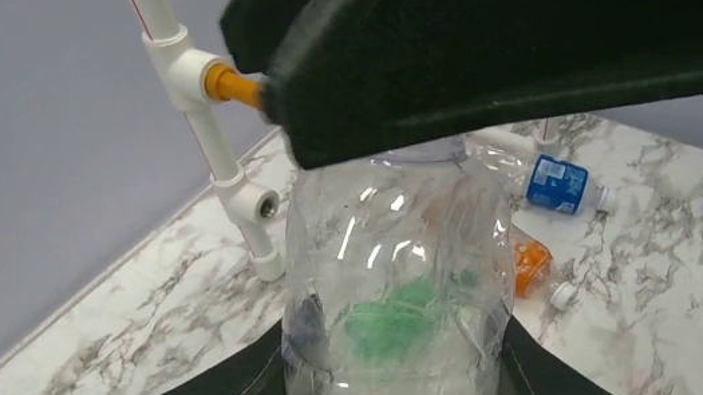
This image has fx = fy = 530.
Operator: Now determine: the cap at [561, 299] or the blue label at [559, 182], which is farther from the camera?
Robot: blue label
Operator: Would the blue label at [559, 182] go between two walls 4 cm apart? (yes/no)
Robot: No
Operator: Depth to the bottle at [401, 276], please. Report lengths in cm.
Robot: 9.8
